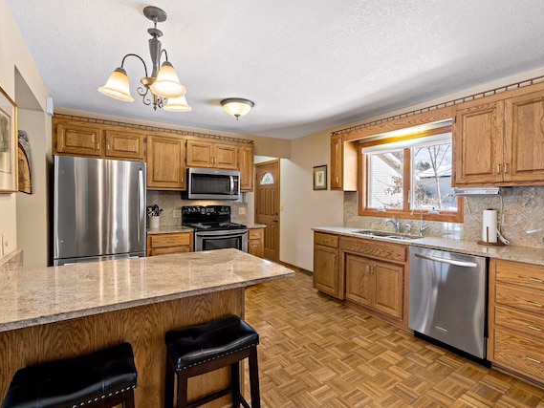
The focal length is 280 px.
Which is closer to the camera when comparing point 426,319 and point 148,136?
point 426,319

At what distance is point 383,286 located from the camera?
2933 millimetres

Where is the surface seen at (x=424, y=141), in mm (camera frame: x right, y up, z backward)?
(1686, 683, -3050)

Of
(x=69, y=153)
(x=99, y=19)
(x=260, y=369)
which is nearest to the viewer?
(x=99, y=19)

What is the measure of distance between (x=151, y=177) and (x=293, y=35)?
8.55ft

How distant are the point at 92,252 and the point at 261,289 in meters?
2.17

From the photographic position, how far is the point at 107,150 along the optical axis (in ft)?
11.1

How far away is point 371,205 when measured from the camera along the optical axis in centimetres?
375

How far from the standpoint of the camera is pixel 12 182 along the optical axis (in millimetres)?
1498

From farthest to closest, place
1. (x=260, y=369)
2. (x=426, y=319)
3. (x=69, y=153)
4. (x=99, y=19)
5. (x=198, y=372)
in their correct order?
1. (x=69, y=153)
2. (x=426, y=319)
3. (x=260, y=369)
4. (x=99, y=19)
5. (x=198, y=372)

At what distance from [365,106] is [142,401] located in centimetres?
332

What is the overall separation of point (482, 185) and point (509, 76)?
99cm

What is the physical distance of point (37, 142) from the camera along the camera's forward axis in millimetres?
2586

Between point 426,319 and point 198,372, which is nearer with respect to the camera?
point 198,372

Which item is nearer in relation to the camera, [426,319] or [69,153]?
[426,319]

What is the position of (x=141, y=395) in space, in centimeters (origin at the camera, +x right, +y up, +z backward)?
(-68, -100, -145)

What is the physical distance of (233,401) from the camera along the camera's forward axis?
1.70 metres

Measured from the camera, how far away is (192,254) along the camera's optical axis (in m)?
2.03

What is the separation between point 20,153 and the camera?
2129 mm

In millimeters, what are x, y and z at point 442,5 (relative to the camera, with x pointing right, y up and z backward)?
(947, 1106, -1540)

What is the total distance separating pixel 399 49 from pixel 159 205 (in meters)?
3.43

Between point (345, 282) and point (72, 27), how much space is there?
3409 millimetres

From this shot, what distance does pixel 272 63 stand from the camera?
2229mm
